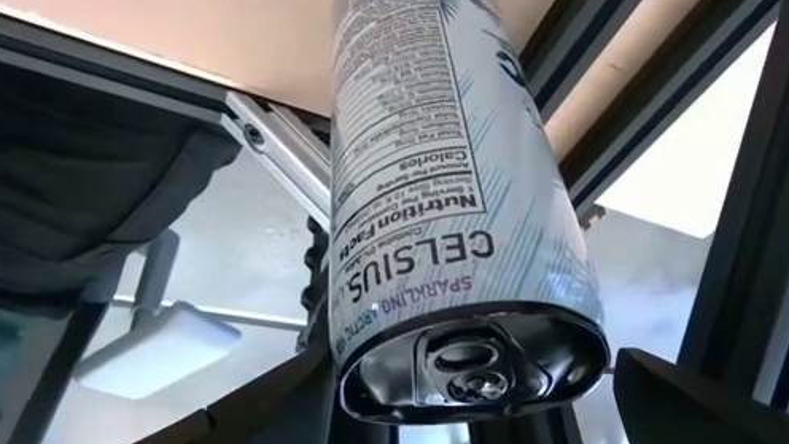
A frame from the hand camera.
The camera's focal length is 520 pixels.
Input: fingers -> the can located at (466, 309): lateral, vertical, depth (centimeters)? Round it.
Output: left: 0 centimeters, then up: 2 centimeters, then back: 1 centimeter
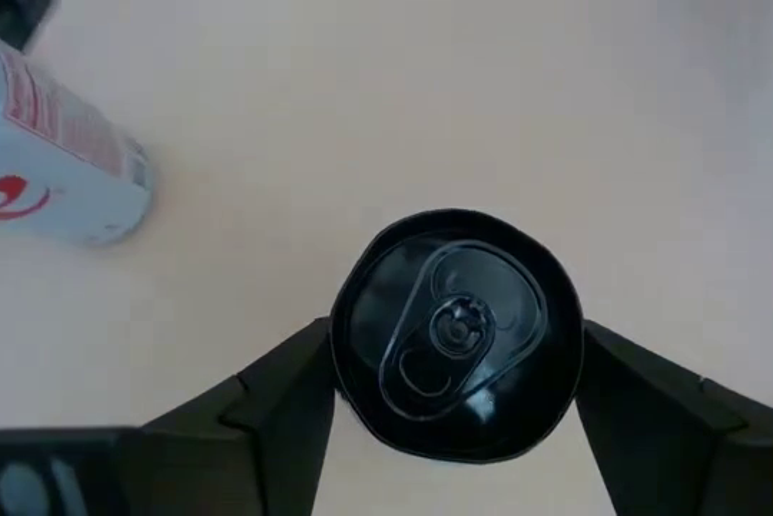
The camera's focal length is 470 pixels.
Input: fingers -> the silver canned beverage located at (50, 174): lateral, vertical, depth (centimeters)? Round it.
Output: left: 14 centimeters, then up: 3 centimeters, then forward: 7 centimeters
